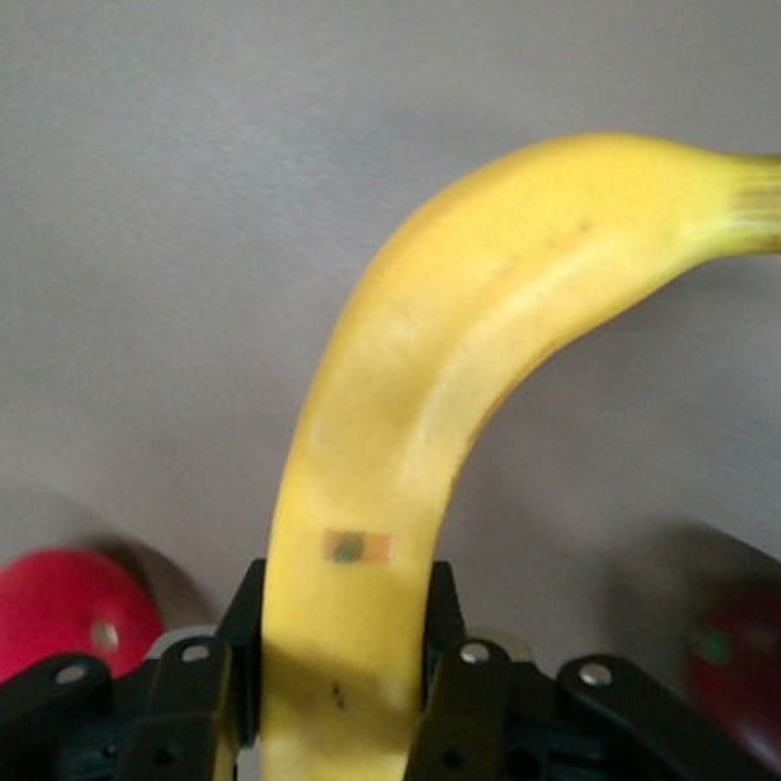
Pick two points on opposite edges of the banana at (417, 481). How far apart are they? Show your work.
True size: about 12.5 cm
Endpoints: (264, 660), (703, 150)
Size in pixels = sqrt((703 - 264)^2 + (660 - 150)^2) = 673 px
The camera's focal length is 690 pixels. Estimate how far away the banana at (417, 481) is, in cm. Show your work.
Distance from the camera = focal length * true size / size in pixels = 690 * 12.5 / 673 = 12.8 cm
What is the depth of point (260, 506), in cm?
23.5
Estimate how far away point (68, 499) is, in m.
0.244
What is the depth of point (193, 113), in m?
0.226
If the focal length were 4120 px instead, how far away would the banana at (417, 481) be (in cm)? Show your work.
Distance from the camera = focal length * true size / size in pixels = 4120 * 12.5 / 673 = 76.5 cm
